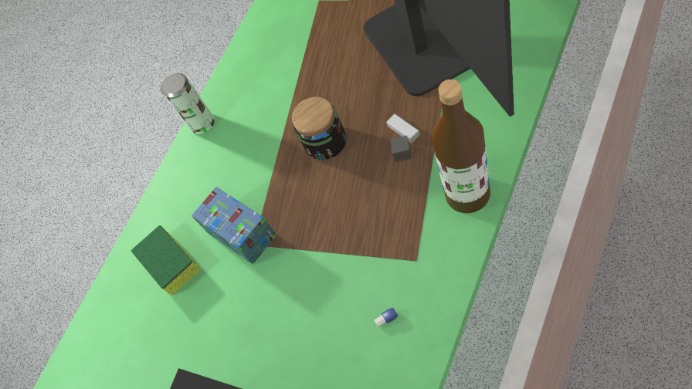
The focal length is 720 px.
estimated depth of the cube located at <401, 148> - 125 cm
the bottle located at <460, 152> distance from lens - 103 cm
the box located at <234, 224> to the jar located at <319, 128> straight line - 22 cm
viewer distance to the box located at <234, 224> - 120 cm
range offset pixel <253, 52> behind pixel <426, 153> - 20 cm
